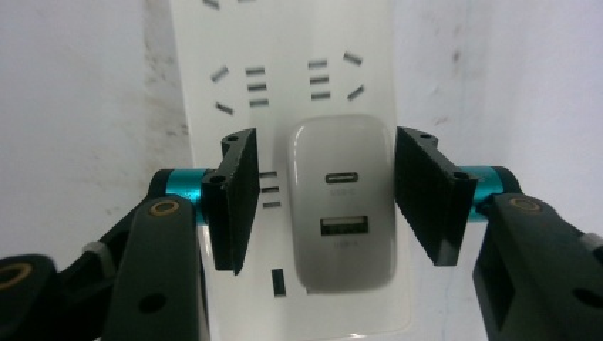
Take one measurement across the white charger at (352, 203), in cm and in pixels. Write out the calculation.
Physical span ≈ 3.3 cm
Opposite edges: (291, 207), (393, 202)
Span in the image = √((393 − 291)² + (207 − 202)²) = 102 px
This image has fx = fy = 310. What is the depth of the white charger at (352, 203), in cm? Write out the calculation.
Distance from the camera = focal length × physical span / span in the image = 310 × 3.3 / 102 = 10.0 cm
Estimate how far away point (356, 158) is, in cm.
9.8
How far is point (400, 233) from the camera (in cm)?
12.9
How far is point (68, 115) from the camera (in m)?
0.155
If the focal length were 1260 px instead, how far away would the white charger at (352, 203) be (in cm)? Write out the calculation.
Distance from the camera = focal length × physical span / span in the image = 1260 × 3.3 / 102 = 40.8 cm
